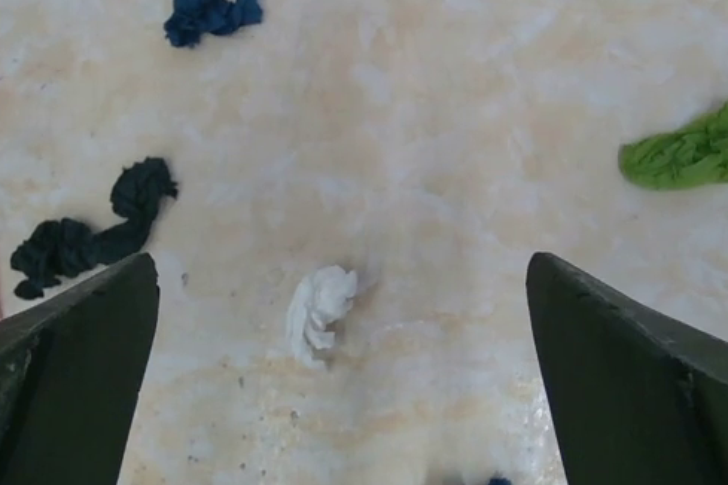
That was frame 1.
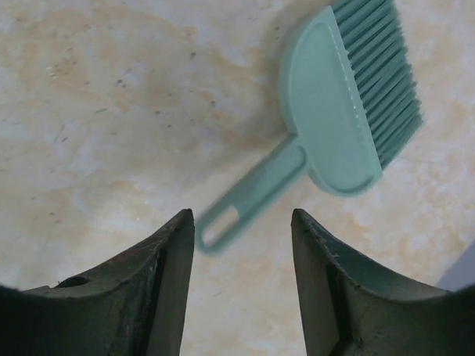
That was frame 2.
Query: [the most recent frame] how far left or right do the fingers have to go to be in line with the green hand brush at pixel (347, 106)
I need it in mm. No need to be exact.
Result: right by 67
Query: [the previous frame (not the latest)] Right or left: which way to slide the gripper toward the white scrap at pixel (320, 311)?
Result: left
